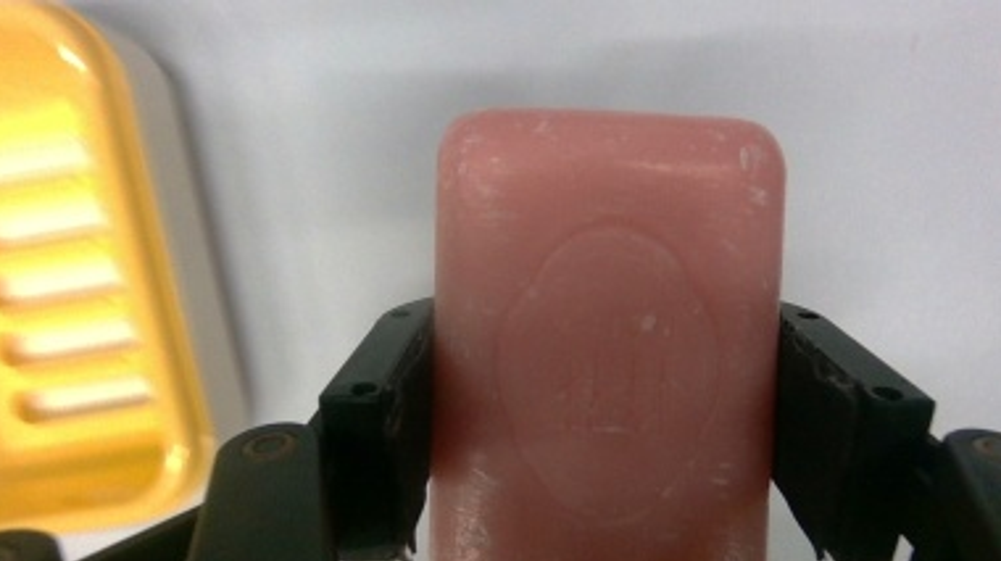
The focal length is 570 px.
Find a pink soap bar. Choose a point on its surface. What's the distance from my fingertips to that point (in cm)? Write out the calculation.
Where the fingertips would meet: pixel (584, 349), depth ≈ 11.2 cm
Pink soap bar: pixel (607, 251), depth ≈ 8.3 cm
Forward = object depth - fingertip depth = 8.3 - 11.2 = -2.9 cm
Right of the fingertips ≈ 0.1 cm
Down from the fingertips ≈ -1.6 cm
Straight-line distance = √(forward² + right² + down²) = √((-2.9)² + 0.1² + (-1.6)²) = 3.3 cm
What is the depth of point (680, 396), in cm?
8.4
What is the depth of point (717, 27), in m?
0.166
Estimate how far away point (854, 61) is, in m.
0.167
